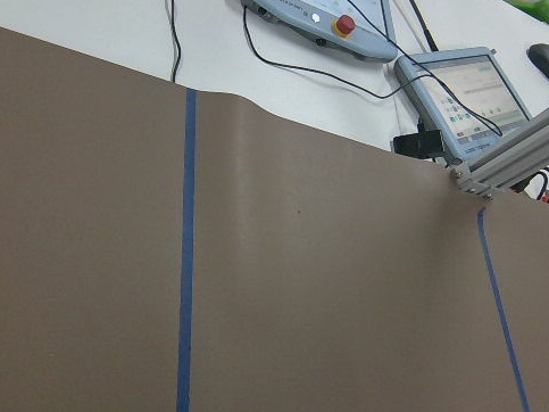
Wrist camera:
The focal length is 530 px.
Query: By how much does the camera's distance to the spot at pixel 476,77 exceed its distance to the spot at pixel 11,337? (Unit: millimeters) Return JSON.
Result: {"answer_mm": 672}
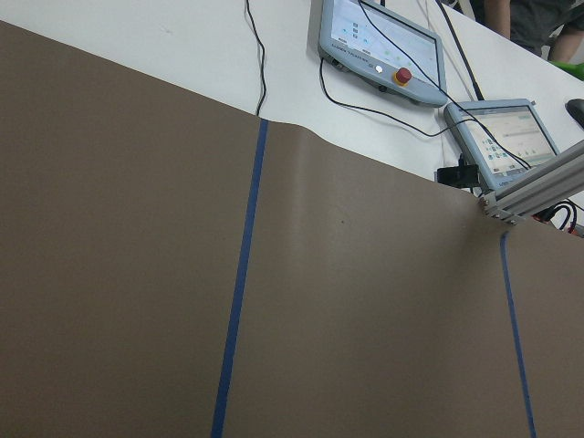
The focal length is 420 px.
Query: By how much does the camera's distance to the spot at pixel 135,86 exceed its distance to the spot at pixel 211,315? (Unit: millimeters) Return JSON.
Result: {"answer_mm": 71}
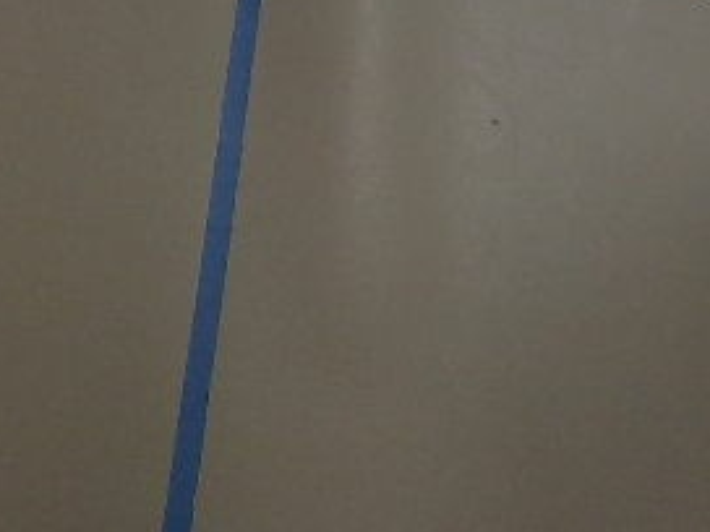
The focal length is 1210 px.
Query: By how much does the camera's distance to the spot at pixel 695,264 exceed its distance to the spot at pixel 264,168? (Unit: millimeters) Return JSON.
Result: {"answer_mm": 84}
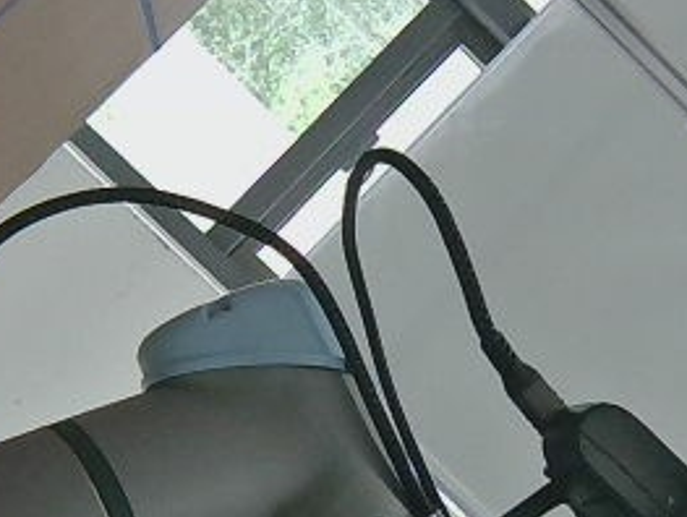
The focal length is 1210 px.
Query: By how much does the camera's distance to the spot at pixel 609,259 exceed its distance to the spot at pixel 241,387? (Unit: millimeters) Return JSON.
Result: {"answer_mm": 2277}
